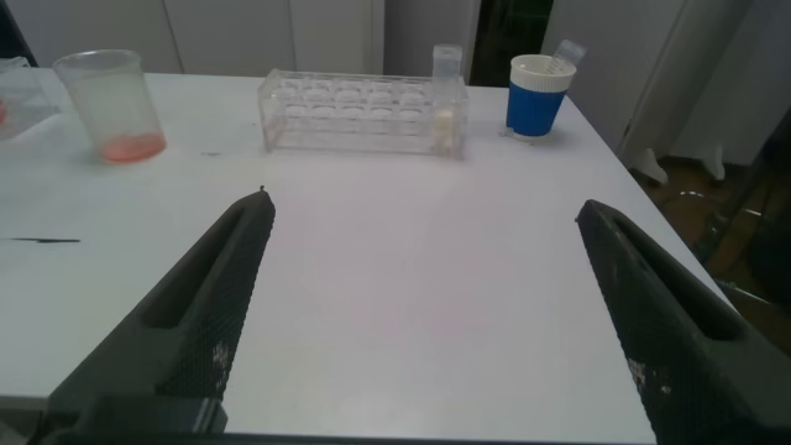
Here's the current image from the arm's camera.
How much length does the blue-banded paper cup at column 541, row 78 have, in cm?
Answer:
10.2cm
